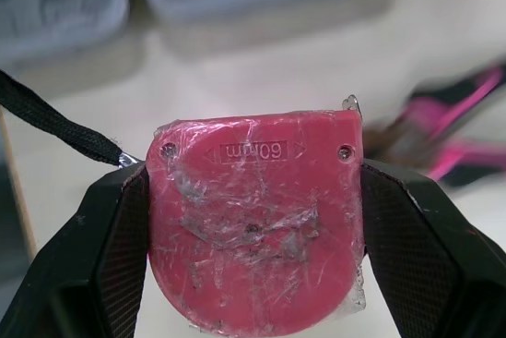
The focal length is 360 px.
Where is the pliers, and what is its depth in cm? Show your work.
Pixel: (417, 141)
Edges: (432, 87), (462, 185)
Size in the image = sqrt((462 - 432)^2 + (185 - 87)^2) = 102 px
Physical size: about 4.7 cm
Depth = focal length * physical size / size in the image = 360 * 4.7 / 102 = 16.6 cm
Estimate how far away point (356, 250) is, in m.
0.09
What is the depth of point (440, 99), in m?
0.16
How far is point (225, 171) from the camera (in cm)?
9.3
